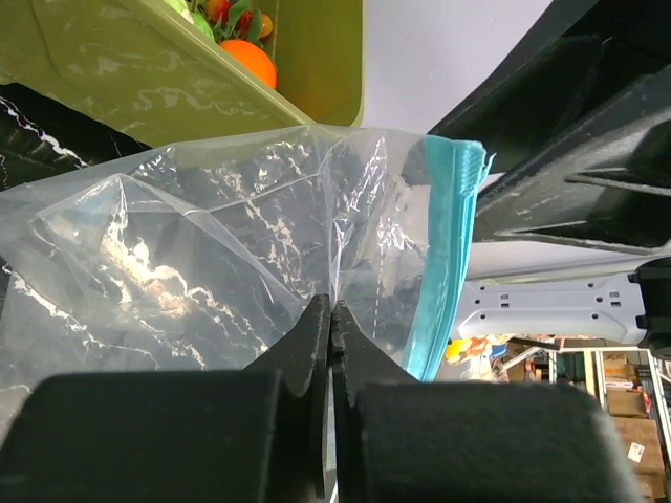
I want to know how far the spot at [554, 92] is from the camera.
The photo places the spot at [554, 92] at a depth of 14.5 cm.
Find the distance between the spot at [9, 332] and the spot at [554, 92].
The straight-line distance between the spot at [9, 332] and the spot at [554, 92] is 33.1 cm.
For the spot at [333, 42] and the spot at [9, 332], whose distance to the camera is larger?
In terms of distance to the camera, between the spot at [333, 42] and the spot at [9, 332] the larger belongs to the spot at [333, 42].
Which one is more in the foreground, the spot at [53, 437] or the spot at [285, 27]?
Comparing the spot at [53, 437] with the spot at [285, 27], the nearer to the camera is the spot at [53, 437].
